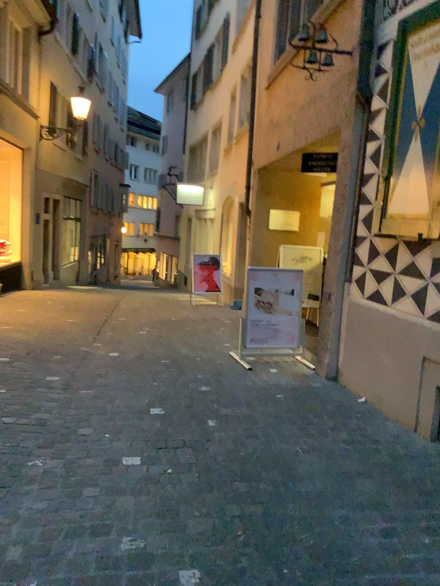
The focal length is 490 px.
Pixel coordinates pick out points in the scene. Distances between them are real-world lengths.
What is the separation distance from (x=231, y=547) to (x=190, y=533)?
0.63ft

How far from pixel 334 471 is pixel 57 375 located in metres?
2.58

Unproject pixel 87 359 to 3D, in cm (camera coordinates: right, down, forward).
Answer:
(-132, 73, 484)

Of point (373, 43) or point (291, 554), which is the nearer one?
point (291, 554)

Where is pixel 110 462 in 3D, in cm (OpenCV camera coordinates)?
(-61, 99, 273)

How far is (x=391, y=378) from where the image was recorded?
370 centimetres

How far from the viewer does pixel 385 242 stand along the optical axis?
3.88 meters

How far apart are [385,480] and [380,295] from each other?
1.64m

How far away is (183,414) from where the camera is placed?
3549 mm

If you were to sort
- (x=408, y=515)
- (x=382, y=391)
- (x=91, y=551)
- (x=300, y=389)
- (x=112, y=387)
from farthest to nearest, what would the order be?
(x=300, y=389) > (x=112, y=387) > (x=382, y=391) > (x=408, y=515) > (x=91, y=551)

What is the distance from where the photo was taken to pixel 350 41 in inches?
177

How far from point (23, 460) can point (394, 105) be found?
3.57 meters

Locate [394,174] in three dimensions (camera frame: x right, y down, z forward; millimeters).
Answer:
(1353, -871, 3754)

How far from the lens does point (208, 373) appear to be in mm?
4719

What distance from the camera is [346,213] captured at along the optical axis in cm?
438

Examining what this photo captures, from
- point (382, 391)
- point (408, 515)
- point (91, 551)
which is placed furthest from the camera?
point (382, 391)

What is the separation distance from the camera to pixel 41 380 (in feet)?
13.5

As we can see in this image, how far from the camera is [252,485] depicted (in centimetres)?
255

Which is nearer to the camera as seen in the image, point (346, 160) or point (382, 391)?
point (382, 391)

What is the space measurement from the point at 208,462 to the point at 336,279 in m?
2.40

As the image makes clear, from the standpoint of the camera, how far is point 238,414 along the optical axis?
11.9 feet

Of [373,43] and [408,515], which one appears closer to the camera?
[408,515]

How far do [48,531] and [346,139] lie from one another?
12.6 ft
